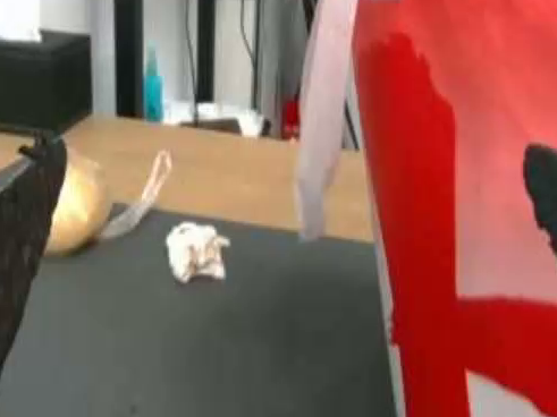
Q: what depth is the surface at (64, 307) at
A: Approximately 456 millimeters.
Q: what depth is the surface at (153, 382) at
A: Approximately 397 millimeters.
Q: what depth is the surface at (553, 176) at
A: Approximately 119 millimeters.
